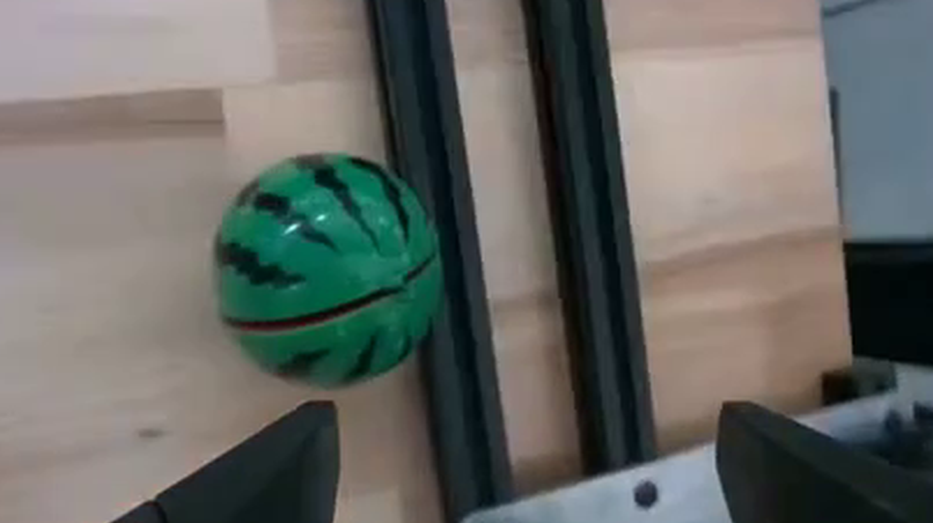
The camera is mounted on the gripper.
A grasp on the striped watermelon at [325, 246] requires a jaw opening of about 5.6 cm.
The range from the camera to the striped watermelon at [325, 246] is 18.4 cm.
